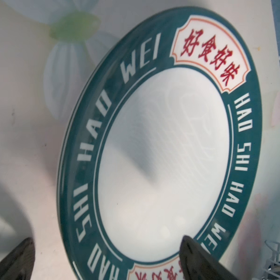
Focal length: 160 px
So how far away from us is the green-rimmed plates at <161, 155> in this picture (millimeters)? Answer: Approx. 130 millimeters.
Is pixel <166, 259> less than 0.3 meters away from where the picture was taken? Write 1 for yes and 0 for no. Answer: 1
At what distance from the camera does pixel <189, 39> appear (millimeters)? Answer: Approx. 111 millimeters.
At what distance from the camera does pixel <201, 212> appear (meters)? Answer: Approx. 0.168 meters.
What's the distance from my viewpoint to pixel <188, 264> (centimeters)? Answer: Approx. 8.6 centimeters.
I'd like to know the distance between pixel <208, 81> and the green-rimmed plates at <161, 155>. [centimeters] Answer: Approx. 6.7 centimeters.
